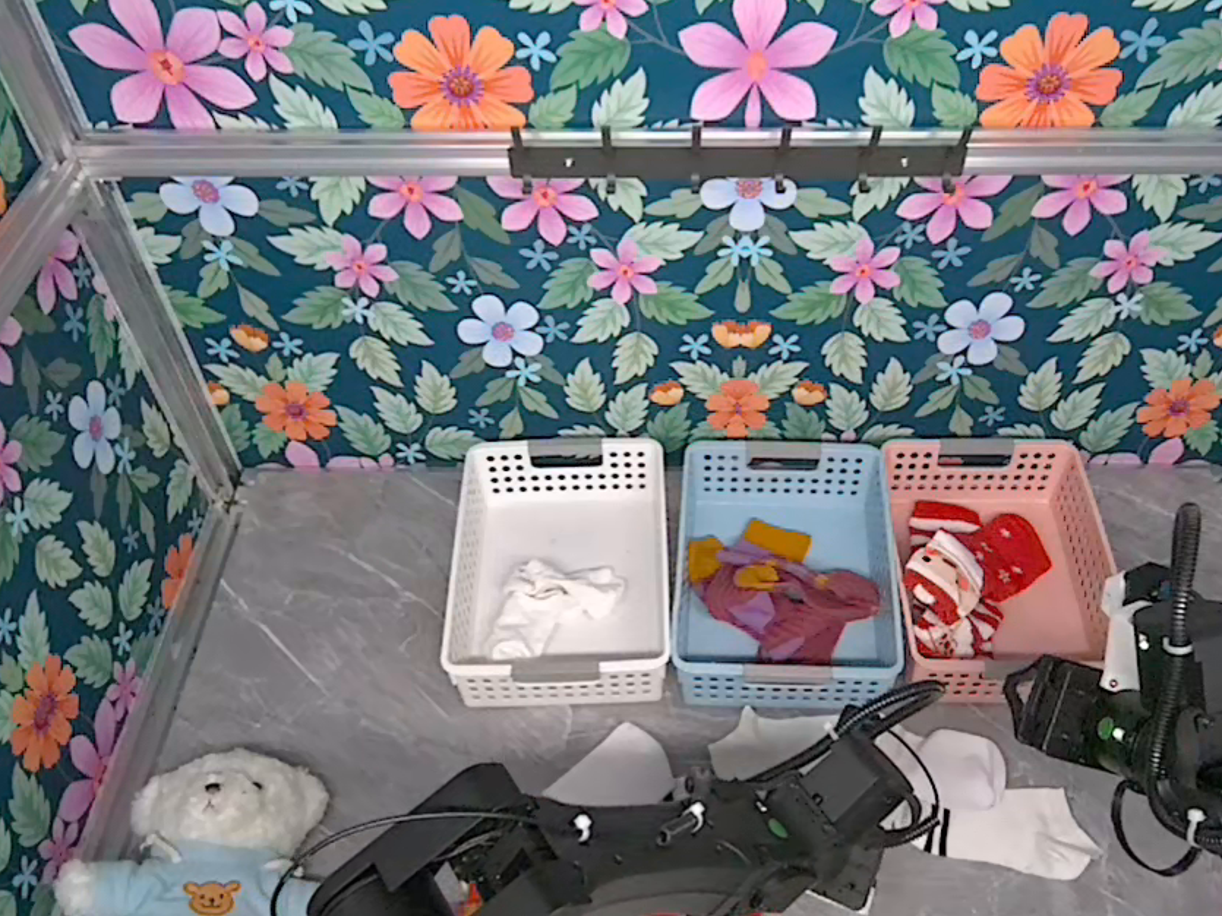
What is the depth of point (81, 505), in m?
1.014
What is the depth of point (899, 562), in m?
1.034
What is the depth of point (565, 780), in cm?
97.3
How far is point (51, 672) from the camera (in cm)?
96.2
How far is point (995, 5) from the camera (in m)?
0.863
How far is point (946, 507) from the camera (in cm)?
117.4
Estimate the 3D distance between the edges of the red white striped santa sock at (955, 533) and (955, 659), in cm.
12.1
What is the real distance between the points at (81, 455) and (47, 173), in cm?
24.9
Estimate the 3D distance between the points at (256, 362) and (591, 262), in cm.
38.1
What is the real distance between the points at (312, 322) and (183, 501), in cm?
27.6
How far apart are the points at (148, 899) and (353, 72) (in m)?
0.689
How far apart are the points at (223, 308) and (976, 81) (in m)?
0.756
